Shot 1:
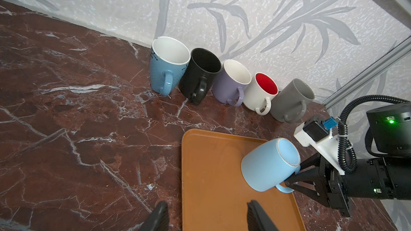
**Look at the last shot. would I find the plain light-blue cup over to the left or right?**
Right.

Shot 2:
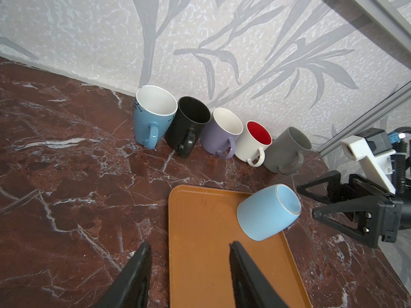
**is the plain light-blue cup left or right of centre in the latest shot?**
Right.

